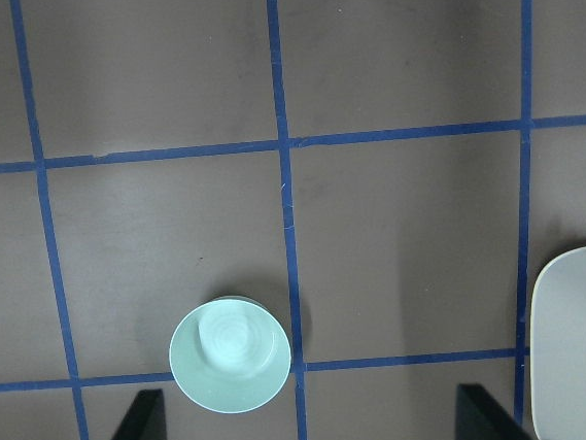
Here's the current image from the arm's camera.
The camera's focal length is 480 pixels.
From the hand's current position, the mint-green bowl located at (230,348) is to the left.
For the fingertips to be even with the mint-green bowl, the arm must advance 336 millimetres.
